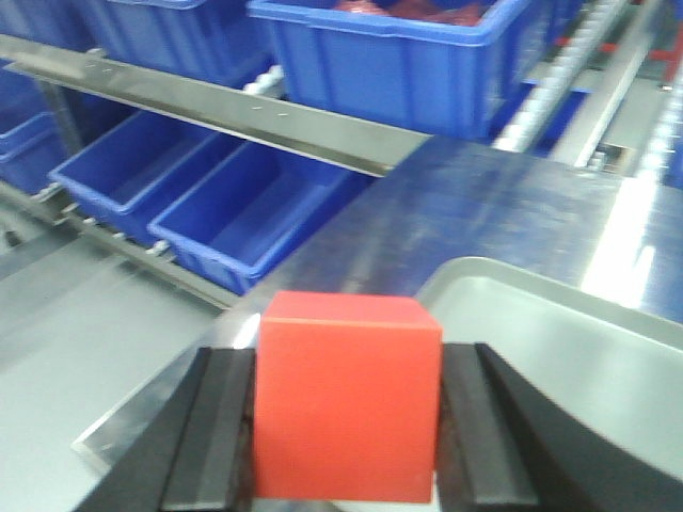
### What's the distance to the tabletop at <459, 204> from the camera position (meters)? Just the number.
0.540

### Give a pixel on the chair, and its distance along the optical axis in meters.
chair not found

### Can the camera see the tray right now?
yep

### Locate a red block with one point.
<347, 396>

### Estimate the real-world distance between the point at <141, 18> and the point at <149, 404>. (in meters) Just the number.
0.733

